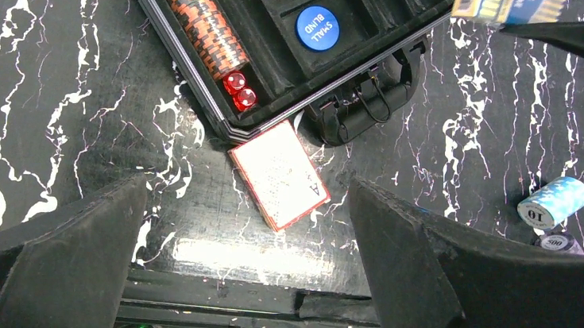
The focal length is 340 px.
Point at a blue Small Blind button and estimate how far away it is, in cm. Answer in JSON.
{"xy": [317, 21], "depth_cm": 36.3}
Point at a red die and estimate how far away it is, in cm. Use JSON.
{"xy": [235, 81], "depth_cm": 32.0}
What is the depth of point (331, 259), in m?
0.36
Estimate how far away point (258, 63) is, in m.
0.34
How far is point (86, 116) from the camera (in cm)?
31.3
